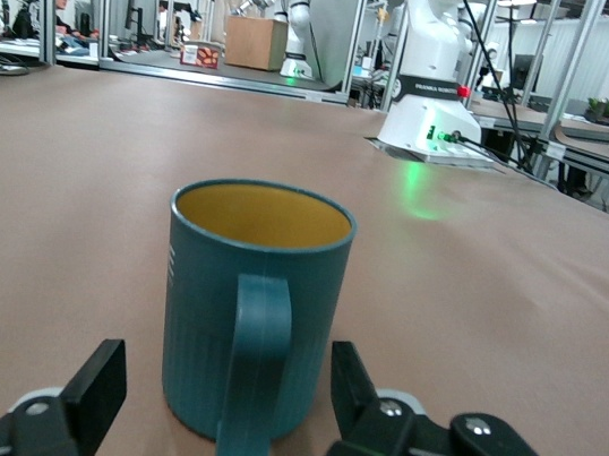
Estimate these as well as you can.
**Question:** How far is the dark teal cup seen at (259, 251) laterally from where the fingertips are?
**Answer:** 11 millimetres right

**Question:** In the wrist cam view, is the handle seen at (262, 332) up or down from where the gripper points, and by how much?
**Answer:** 18 millimetres up

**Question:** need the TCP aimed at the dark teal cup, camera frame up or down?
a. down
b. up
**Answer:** b

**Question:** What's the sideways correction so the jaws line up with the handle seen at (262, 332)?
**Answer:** 12 millimetres right

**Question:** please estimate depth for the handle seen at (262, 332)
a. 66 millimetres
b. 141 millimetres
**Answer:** b

